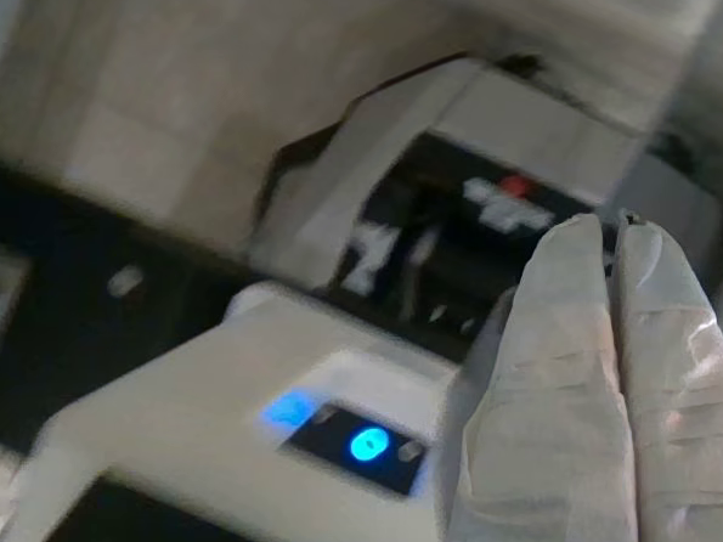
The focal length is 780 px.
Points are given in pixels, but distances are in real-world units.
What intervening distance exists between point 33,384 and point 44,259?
6.7 cm

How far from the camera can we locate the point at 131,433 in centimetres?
22.4

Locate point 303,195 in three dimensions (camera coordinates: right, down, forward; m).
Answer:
(-0.067, -0.095, 1.021)

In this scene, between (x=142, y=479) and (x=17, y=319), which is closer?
(x=142, y=479)

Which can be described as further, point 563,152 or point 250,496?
point 563,152

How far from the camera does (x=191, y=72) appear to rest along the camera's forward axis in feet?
3.990

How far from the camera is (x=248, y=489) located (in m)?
0.214

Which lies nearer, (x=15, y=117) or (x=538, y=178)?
(x=538, y=178)

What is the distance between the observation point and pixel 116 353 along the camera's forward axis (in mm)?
451

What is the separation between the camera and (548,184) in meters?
0.938

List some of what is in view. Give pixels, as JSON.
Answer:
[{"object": "blue light", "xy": [370, 445]}]

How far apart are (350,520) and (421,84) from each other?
78.3 centimetres

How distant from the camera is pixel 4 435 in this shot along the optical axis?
1.531 ft

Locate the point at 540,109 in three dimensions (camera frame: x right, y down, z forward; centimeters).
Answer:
(22.5, -20.3, 97.0)

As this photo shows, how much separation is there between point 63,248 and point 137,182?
848mm

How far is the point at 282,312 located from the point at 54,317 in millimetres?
145

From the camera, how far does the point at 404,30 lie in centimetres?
111.5

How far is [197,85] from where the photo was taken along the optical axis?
1218 millimetres
